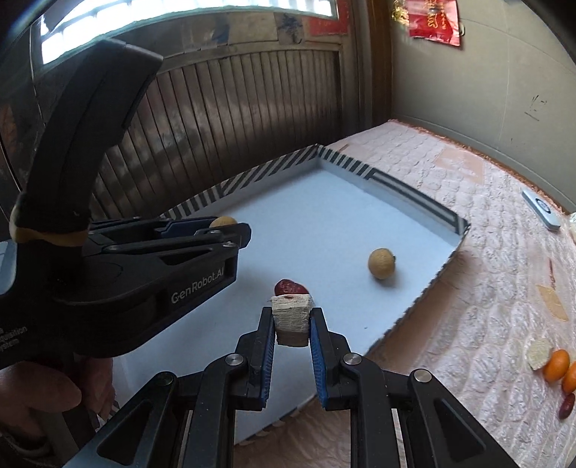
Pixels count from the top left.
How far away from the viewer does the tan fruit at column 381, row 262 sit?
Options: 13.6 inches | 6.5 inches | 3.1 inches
6.5 inches

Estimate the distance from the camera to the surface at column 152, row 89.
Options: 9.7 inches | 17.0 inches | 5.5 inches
9.7 inches

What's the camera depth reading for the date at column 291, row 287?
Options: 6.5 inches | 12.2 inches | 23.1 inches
6.5 inches

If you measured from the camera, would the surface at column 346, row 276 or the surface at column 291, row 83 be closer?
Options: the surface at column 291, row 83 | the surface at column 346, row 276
the surface at column 346, row 276

